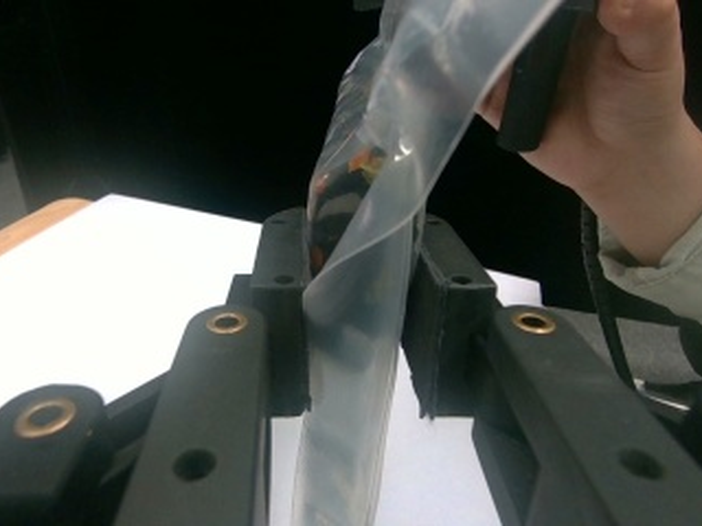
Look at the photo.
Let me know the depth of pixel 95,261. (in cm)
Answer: 45.1 centimetres
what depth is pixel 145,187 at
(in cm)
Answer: 129.8 centimetres
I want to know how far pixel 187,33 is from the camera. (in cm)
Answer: 104.9 centimetres
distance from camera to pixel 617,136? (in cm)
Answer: 22.1 centimetres
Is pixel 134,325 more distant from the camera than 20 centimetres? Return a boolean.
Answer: true
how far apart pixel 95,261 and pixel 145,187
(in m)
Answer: 0.932 metres
